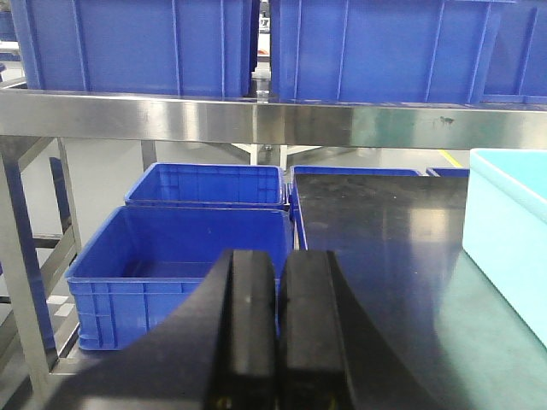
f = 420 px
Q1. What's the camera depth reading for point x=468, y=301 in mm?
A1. 364 mm.

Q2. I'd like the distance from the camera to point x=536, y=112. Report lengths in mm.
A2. 596 mm.

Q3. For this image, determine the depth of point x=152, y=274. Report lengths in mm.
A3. 1095 mm.

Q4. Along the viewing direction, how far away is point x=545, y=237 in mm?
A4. 300 mm.

